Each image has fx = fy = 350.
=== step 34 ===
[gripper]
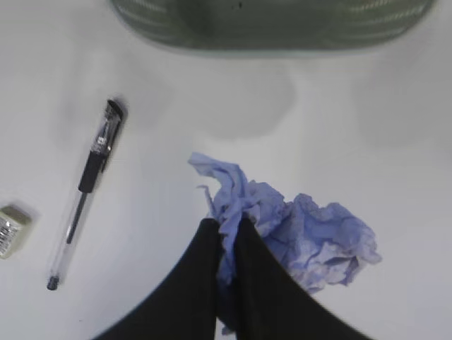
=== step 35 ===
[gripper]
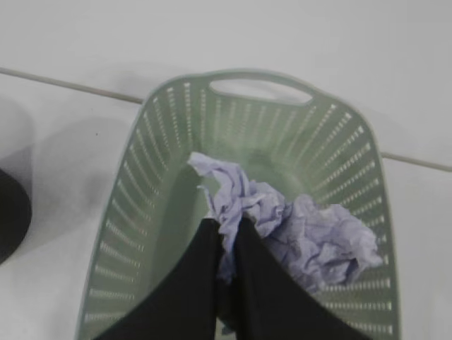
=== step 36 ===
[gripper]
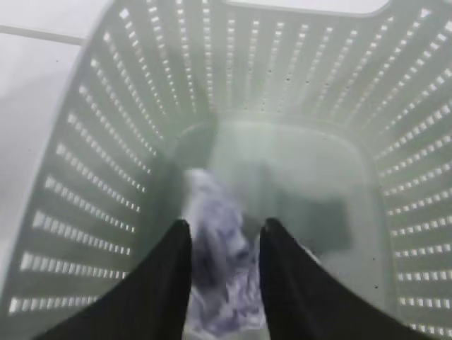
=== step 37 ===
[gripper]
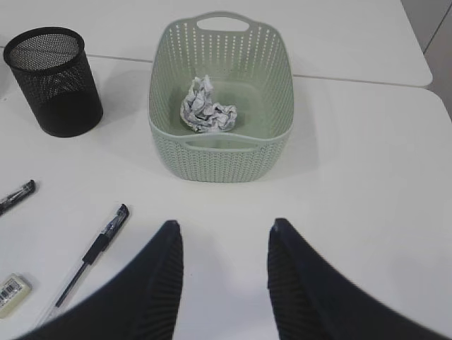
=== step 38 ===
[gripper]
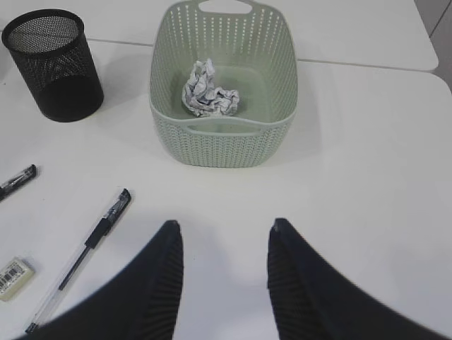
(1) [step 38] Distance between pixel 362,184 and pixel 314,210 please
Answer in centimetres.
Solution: My estimate is 7cm.
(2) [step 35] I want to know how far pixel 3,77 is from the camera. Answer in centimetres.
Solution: It's 31cm away.
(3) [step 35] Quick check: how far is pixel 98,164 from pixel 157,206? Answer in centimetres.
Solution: ~6cm
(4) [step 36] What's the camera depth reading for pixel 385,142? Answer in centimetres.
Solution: I'd say 18cm.
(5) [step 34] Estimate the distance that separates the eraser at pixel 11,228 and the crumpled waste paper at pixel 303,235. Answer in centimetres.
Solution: ~24cm
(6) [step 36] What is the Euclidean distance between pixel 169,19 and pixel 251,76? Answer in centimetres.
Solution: I'd say 5cm.
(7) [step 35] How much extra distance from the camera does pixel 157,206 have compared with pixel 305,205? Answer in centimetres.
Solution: 15cm behind.
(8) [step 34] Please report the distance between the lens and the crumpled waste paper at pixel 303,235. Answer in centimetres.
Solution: Maybe 11cm.
